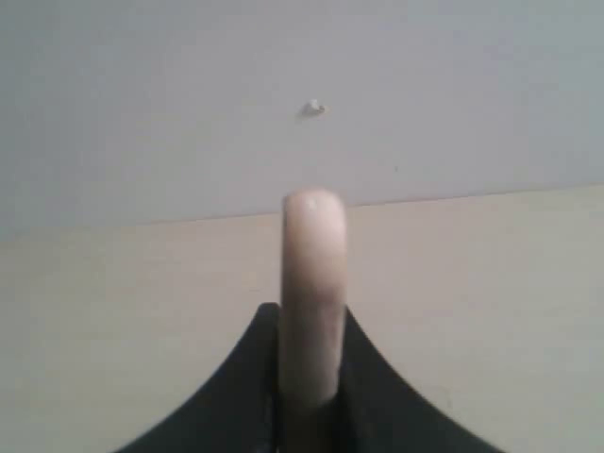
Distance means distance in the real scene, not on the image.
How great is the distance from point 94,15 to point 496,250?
0.46 meters

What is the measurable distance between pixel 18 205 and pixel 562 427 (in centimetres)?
61.9

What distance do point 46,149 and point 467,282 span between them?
0.49m

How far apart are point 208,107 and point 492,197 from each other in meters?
0.33

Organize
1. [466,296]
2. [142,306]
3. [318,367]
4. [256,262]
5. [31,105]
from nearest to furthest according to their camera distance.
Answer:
1. [318,367]
2. [466,296]
3. [142,306]
4. [256,262]
5. [31,105]

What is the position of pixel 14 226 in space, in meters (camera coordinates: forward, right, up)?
(0.613, -0.373, -0.024)

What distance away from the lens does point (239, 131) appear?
1.723ft

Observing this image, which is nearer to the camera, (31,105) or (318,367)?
(318,367)

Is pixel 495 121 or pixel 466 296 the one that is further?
pixel 495 121

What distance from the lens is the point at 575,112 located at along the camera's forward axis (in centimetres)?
48.5

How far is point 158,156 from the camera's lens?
54.8cm

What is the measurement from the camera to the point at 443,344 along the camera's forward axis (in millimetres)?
341

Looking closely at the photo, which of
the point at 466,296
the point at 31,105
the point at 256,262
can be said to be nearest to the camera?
the point at 466,296

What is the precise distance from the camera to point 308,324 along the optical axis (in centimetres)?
8.1

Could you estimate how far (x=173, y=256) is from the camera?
0.51 m

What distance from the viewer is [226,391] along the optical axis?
0.08 meters

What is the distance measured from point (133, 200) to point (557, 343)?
0.47 m

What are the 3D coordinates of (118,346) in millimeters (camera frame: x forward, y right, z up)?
(392, -152, -116)

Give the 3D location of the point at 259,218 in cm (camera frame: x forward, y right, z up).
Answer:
(56.4, -5.1, -1.2)

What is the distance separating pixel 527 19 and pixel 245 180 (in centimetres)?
33.4

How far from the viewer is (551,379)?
30.2 centimetres

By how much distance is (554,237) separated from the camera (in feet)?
1.44

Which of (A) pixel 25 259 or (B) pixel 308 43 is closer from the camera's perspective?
(B) pixel 308 43
